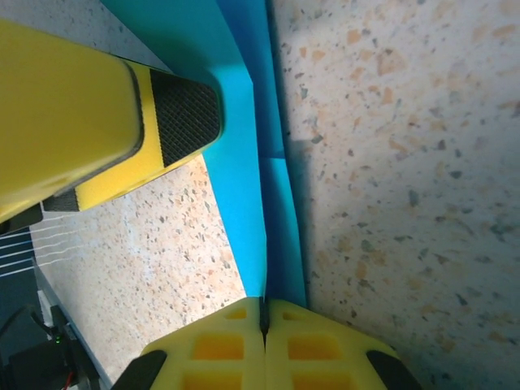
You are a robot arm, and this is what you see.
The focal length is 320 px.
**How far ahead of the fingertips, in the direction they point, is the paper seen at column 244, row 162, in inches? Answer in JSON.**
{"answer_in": 0.8}

